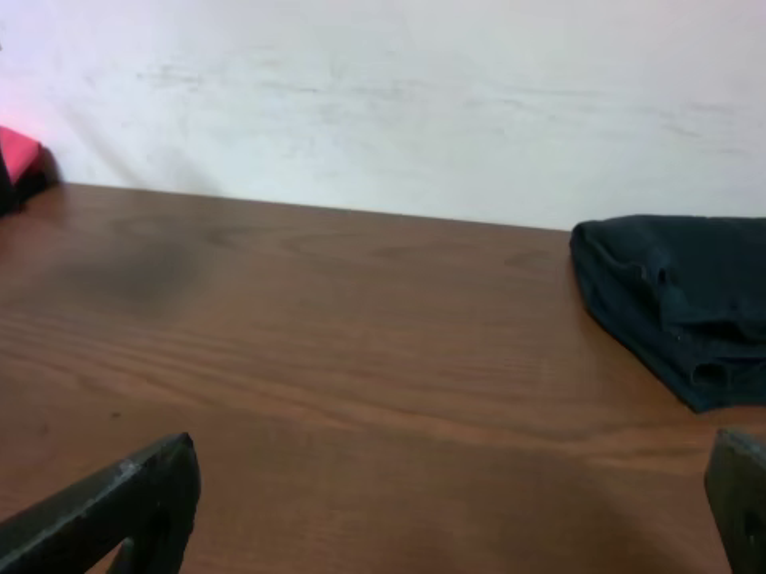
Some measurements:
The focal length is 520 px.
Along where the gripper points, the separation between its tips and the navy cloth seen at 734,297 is 31.9 centimeters.
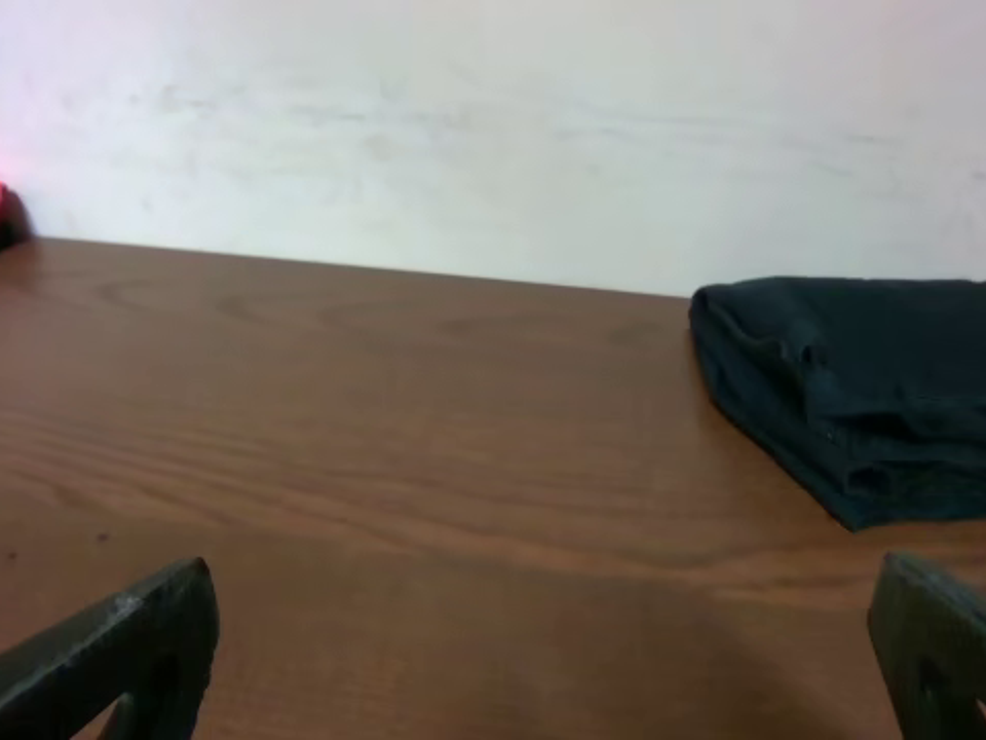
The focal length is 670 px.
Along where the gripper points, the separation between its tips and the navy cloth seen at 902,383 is 32.1 centimeters.
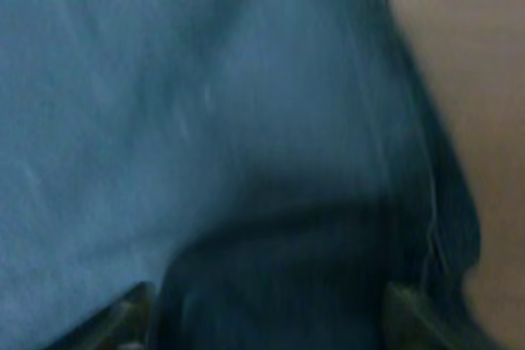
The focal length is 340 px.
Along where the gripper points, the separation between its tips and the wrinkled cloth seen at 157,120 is 5.7 centimeters.
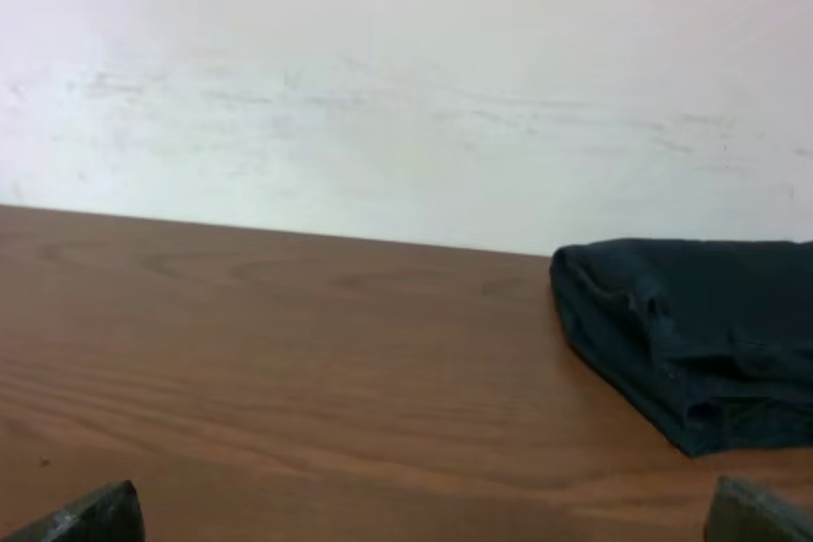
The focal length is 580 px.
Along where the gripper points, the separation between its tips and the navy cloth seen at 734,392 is 24.5 centimeters.
